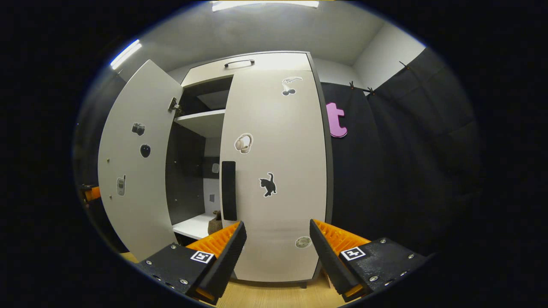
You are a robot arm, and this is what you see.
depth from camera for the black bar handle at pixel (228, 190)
Seen from the camera, the black bar handle at pixel (228, 190) lies at a depth of 11.1 inches.
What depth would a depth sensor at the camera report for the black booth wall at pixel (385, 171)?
The black booth wall at pixel (385, 171) is at a depth of 26.9 inches.
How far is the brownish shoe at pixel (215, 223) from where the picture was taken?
Seen from the camera, the brownish shoe at pixel (215, 223) lies at a depth of 13.6 inches.
